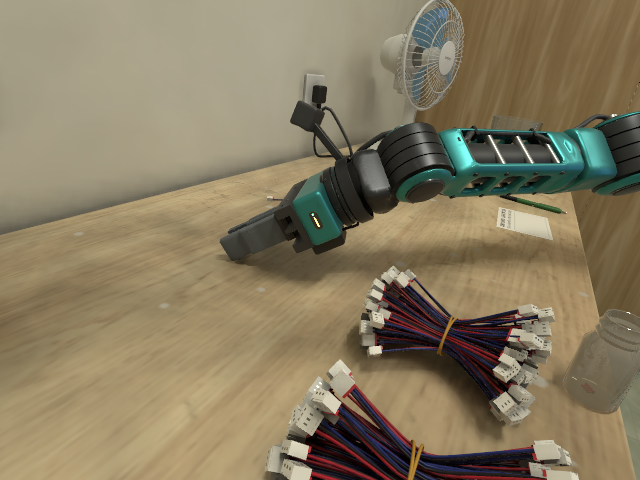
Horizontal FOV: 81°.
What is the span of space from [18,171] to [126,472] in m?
0.387

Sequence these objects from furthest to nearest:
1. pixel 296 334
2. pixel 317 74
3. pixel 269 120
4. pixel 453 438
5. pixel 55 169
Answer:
pixel 317 74
pixel 269 120
pixel 55 169
pixel 296 334
pixel 453 438

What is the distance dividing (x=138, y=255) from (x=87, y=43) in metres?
0.268

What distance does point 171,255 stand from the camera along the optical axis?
1.365ft

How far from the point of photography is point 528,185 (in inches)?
17.03

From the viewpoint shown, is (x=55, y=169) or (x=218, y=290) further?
(x=55, y=169)

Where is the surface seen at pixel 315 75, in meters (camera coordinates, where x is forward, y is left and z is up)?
(0.878, 0.011, 0.387)

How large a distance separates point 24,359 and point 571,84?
68.44 inches

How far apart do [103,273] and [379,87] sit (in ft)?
3.647

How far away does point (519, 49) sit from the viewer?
1435 mm

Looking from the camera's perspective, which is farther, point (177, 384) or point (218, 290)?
point (218, 290)

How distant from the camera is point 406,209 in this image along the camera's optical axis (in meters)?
0.653

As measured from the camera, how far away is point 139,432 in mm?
221

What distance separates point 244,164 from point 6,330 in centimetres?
53.6

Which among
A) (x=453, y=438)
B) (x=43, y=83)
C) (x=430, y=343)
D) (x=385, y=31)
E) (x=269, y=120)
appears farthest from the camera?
(x=385, y=31)

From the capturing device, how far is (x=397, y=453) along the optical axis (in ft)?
0.613

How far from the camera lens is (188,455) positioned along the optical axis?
21.2cm

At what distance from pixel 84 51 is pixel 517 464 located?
57.4 centimetres

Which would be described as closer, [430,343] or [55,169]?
[430,343]

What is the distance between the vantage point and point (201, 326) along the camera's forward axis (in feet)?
1.028

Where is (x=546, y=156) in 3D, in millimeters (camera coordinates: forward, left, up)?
(404, -245, 90)

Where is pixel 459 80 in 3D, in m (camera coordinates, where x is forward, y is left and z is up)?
(1.570, -0.586, 0.670)

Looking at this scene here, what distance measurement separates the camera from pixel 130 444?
214 millimetres
